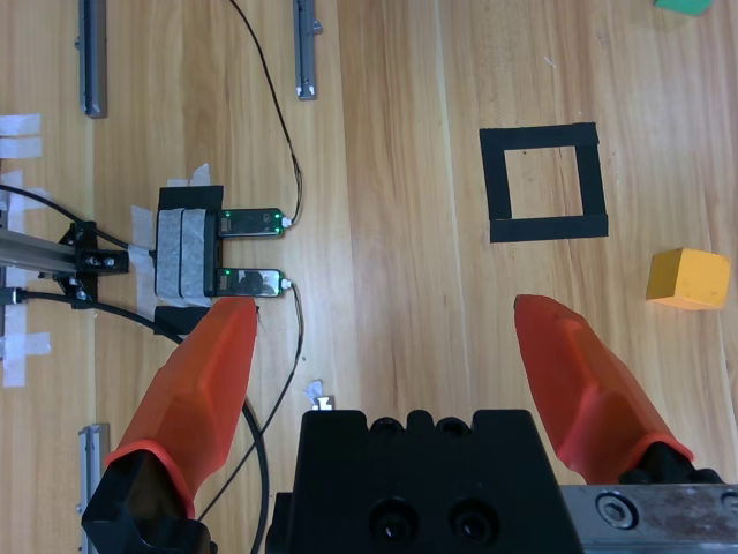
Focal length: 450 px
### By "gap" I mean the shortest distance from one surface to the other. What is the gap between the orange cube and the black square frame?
~1.6 inches

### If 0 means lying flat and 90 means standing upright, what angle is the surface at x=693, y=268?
~2°

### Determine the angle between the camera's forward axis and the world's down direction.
~6°

